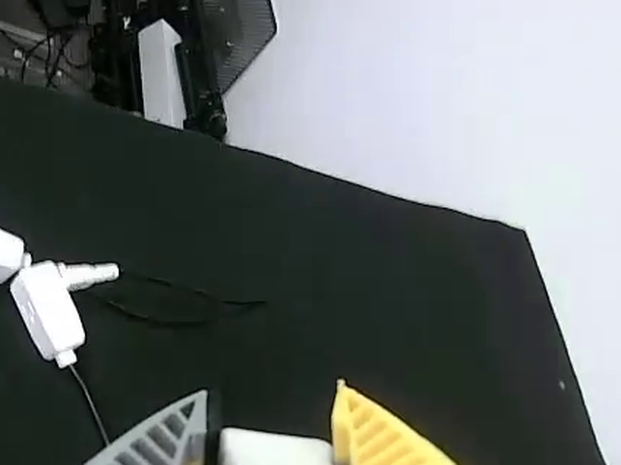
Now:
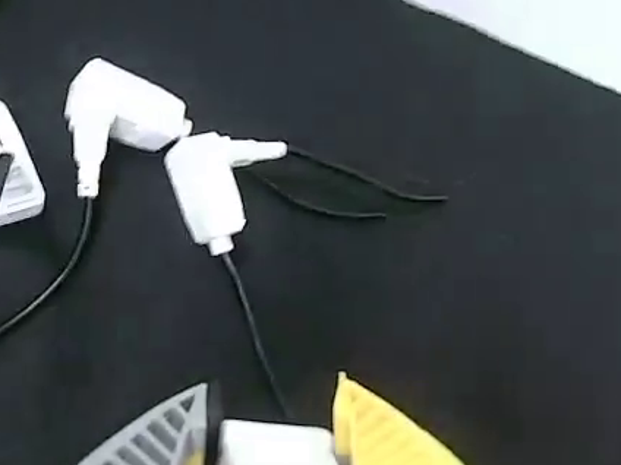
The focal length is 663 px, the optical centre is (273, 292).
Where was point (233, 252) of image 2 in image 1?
[77, 364]
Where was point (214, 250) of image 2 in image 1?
[61, 363]
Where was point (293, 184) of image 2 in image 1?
[128, 301]
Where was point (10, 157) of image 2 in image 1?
out of view
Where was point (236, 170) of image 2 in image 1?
[73, 293]
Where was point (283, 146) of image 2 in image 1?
[115, 268]
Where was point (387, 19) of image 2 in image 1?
[201, 159]
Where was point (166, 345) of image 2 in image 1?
[18, 454]
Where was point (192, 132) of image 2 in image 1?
[32, 262]
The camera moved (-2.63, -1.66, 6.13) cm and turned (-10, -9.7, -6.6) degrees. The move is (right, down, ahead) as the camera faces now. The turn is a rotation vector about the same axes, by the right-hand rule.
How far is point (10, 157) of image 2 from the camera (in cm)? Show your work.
In image 1: out of view, so can't triangulate
Depth: about 25.1 cm
